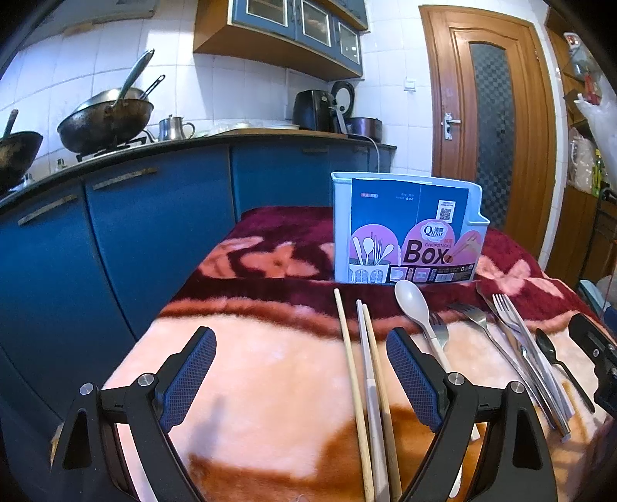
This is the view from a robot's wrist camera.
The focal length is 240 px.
Which is at a greater distance from the camera, point (169,103) or point (334,340)? Point (169,103)
whats closer to the camera point (358,99) or point (158,261) Point (158,261)
How far is point (309,377) from me, looking through this camera? Approx. 14.9 centimeters
Can you estimate how far point (334,340) is from point (158,261)? Approx. 48.7 centimeters
As seen in the photo, which lies farther from the camera: point (439,118) or point (243,414)? Point (439,118)
